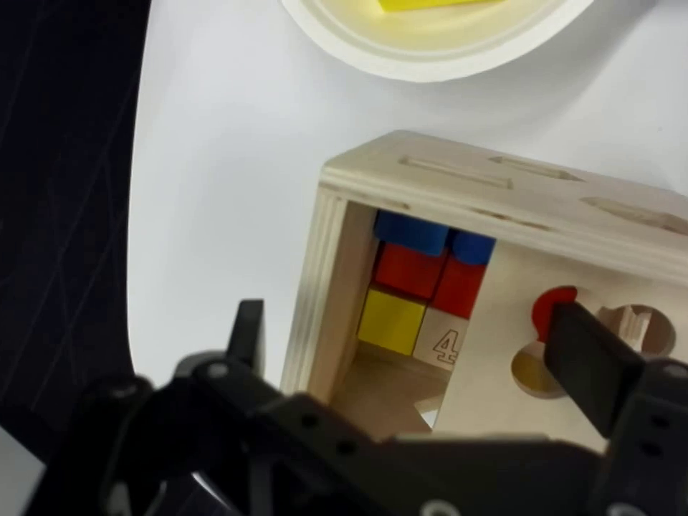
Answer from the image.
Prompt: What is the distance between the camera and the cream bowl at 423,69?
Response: 22.3 cm

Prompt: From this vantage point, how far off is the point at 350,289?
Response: 23.4 cm

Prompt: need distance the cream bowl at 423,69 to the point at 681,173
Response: 13.4 cm

